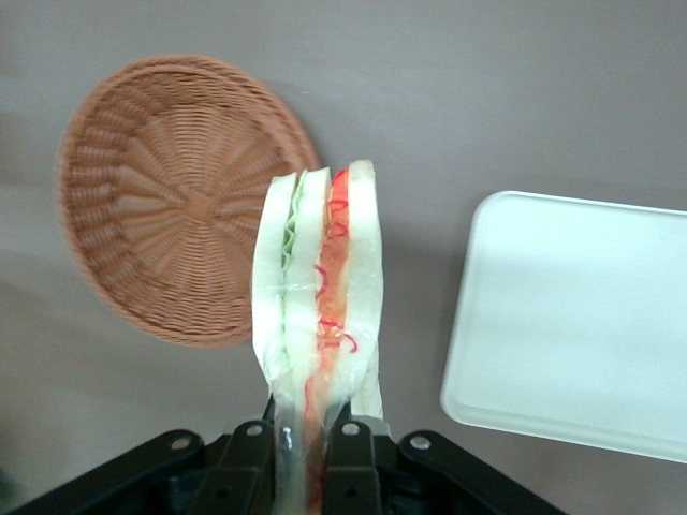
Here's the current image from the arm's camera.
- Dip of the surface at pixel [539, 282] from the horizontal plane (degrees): 0
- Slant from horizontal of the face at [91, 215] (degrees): 55
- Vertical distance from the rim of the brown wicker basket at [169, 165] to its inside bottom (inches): 1.8
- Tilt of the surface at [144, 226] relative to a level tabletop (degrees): 1
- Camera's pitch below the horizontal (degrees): 75
